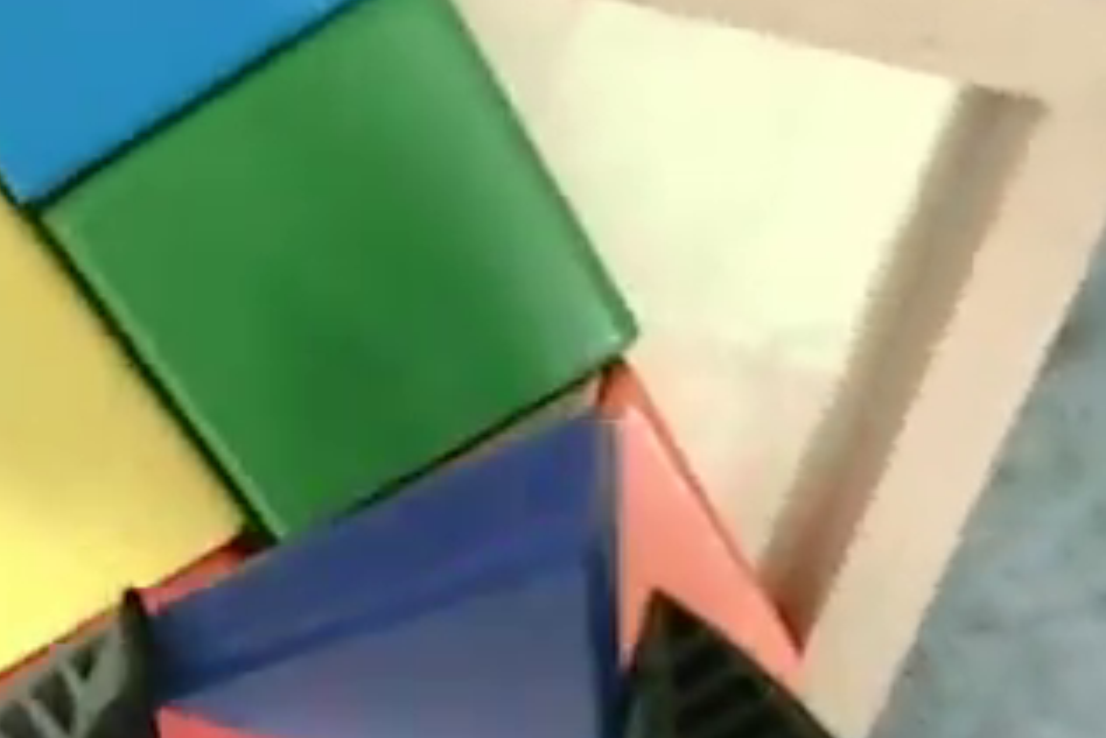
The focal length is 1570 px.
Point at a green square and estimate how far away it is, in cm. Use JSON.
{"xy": [344, 264], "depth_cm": 12.5}
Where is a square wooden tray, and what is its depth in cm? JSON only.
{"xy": [1062, 57], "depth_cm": 11.6}
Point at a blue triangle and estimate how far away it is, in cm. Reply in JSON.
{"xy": [64, 5], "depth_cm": 11.7}
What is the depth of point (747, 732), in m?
0.11
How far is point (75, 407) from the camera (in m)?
0.13
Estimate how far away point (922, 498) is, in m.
0.14
